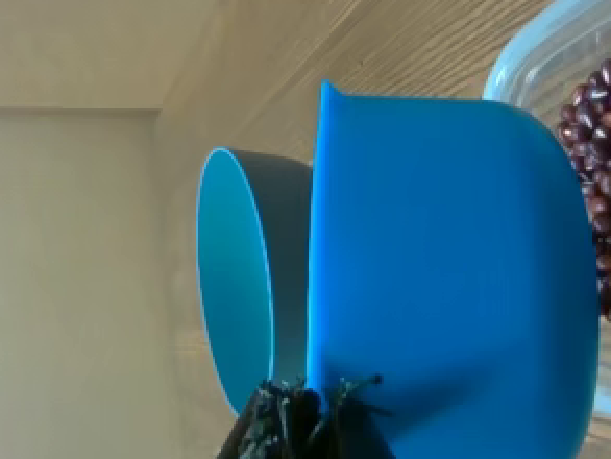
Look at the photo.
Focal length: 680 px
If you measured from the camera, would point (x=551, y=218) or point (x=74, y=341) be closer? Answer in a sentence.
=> Looking at point (x=551, y=218) and point (x=74, y=341), what sits nearer the lens is point (x=551, y=218).
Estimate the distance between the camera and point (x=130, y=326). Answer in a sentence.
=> The depth at point (x=130, y=326) is 1199 mm.
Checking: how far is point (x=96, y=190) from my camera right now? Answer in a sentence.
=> The depth of point (x=96, y=190) is 1195 mm.
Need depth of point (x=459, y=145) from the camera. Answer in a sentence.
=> From the viewpoint of this photo, point (x=459, y=145) is 117 mm away.
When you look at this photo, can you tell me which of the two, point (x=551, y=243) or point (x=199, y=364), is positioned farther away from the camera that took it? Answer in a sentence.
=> Out of point (x=551, y=243) and point (x=199, y=364), the one further from the camera is point (x=199, y=364).
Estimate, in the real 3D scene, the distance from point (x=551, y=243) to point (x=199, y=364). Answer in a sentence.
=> The real-world distance between point (x=551, y=243) and point (x=199, y=364) is approximately 937 mm.
